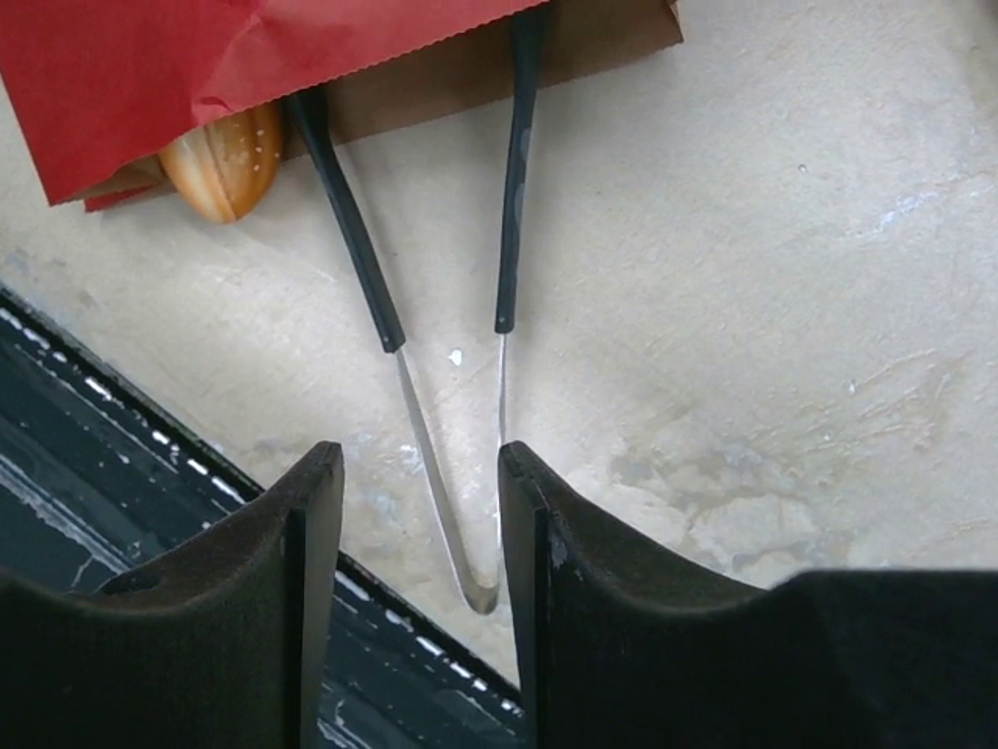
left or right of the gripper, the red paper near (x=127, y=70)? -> Left
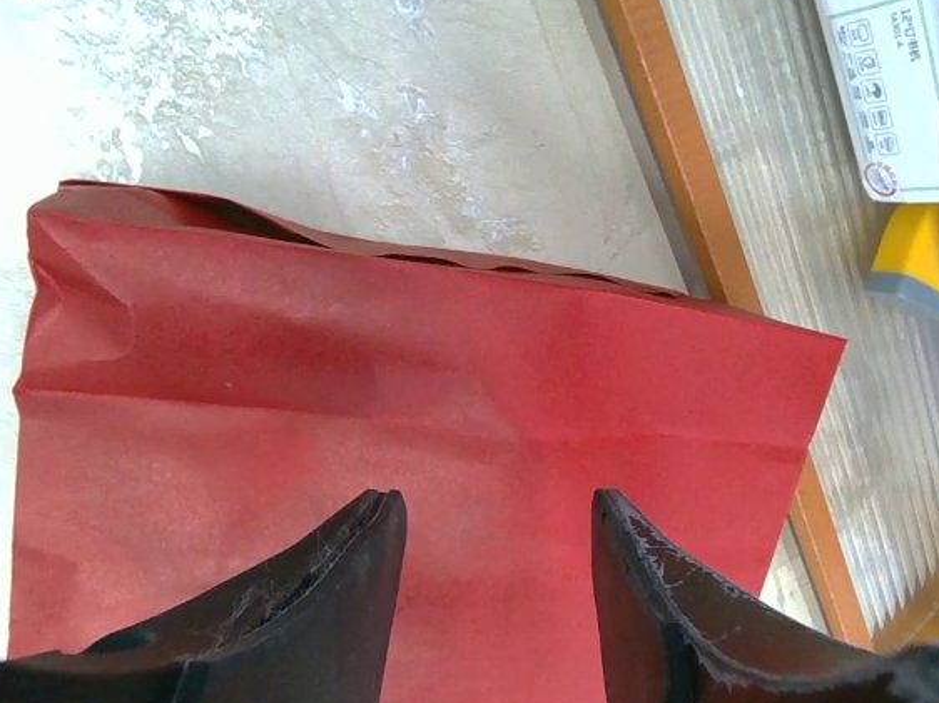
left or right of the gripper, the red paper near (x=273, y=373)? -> Left
